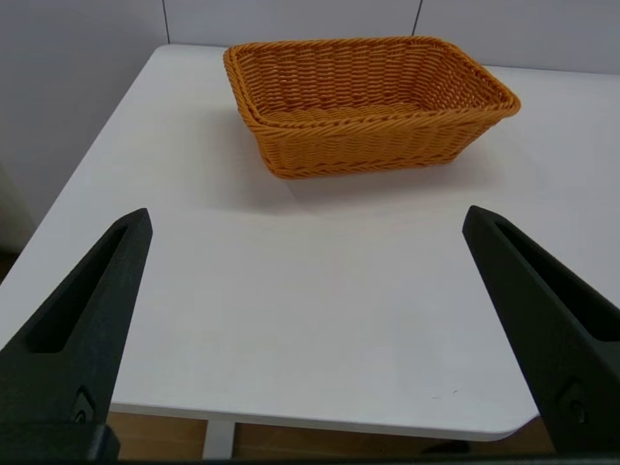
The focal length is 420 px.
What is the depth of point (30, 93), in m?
0.813
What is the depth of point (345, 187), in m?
0.465
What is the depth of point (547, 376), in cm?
8.6
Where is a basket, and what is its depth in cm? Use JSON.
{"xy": [370, 103], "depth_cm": 58.3}
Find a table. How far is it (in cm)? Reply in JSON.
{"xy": [316, 290], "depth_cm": 36.6}
